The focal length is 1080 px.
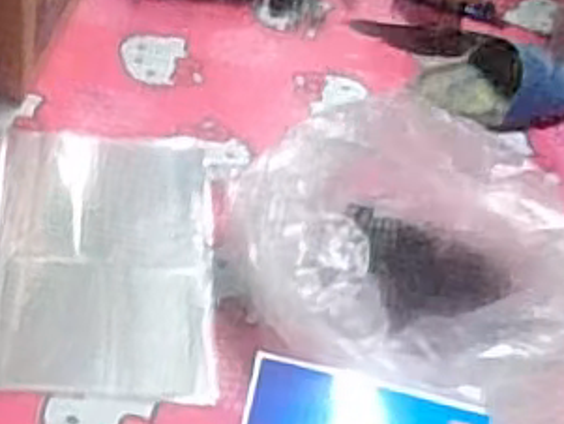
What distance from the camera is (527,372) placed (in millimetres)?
679

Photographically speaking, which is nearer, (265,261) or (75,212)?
(265,261)

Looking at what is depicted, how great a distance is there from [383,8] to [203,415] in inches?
21.79

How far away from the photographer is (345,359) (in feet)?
2.185

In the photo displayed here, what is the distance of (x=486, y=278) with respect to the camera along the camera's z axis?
815mm

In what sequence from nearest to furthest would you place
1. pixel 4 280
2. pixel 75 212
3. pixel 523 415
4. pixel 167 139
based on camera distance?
pixel 523 415, pixel 4 280, pixel 75 212, pixel 167 139

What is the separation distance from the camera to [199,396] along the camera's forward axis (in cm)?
71.2

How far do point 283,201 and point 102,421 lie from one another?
0.190 metres

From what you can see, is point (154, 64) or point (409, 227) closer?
point (409, 227)

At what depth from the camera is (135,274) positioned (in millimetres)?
795

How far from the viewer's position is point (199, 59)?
1013mm

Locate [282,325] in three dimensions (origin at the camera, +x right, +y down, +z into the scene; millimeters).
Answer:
(0, 73, 705)

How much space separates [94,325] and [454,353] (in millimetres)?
244

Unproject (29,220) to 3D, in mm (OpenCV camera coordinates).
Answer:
(-194, 7, 813)

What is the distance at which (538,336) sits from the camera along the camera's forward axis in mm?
686

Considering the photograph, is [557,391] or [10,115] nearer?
[557,391]

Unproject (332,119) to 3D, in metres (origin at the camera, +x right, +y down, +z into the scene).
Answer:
(0.037, -0.068, 0.793)

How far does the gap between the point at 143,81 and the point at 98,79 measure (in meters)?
0.042

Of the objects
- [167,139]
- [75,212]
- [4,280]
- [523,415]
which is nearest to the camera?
[523,415]

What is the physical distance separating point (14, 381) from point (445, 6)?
0.604 m

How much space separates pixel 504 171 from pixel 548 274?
9.5 centimetres

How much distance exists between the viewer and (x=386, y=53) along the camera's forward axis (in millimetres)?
1074

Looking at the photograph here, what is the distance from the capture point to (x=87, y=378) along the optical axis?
0.710 m
